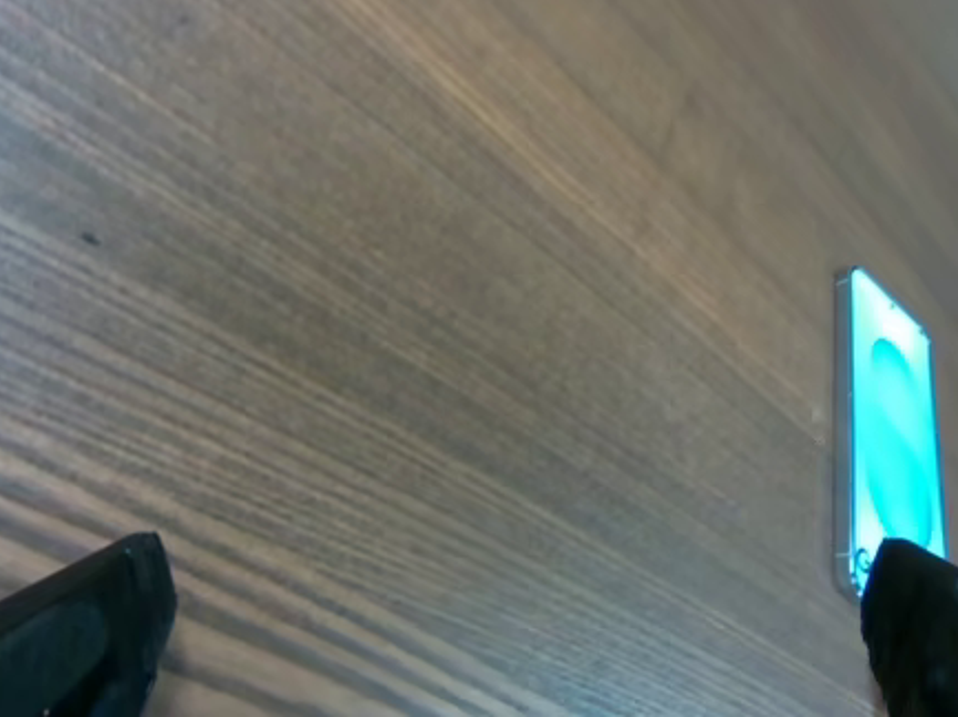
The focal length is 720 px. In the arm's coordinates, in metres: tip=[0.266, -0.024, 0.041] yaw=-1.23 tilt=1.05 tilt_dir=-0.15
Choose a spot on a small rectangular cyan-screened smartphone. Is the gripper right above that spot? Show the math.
Small rectangular cyan-screened smartphone: at (890, 503)
Where the gripper would land: (330, 592)
Gap right in the image ≈ 0.222 m
Gap up in the image ≈ 0.041 m
Image right, in the arm's axes = (cos(yaw), sin(yaw)) = (cos(-1.23), sin(-1.23)) = (0.334, -0.942)
Image up, in the arm's axes = (-sin(yaw), cos(yaw)) = (0.942, 0.334)
Move = gap right × image right + gap up × image up = 0.222 × (0.334, -0.942) + 0.041 × (0.942, 0.334) = (0.113, -0.195) m
New position = tip + move = (0.266, -0.024) + (0.113, -0.195) = (0.379, -0.219) m
Distance to move = √(0.113² + (-0.195)²) = 0.225 m
Lined up (within 0.02 m)? 0.225 ≥ 0.02, so no
